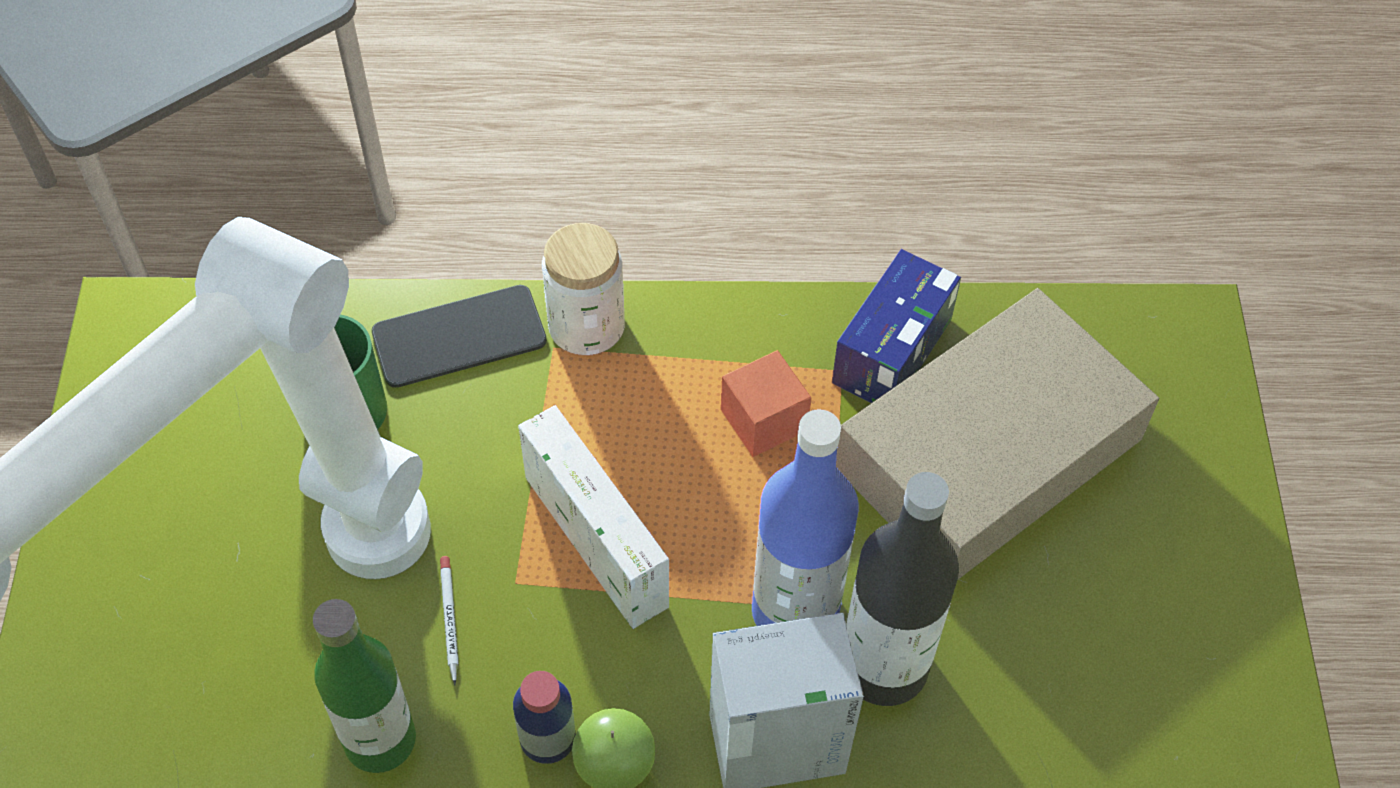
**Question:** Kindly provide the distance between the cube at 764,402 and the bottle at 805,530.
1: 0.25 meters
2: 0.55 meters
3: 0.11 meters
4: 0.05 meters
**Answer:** 1: 0.25 meters

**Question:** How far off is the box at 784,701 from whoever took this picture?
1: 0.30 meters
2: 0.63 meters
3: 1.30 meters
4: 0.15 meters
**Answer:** 3: 1.30 meters

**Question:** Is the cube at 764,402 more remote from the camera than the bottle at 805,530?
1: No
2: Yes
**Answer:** 2: Yes

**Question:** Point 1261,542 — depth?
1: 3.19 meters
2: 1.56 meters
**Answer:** 2: 1.56 meters

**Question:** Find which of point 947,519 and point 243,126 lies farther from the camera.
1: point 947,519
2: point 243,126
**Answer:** 2: point 243,126

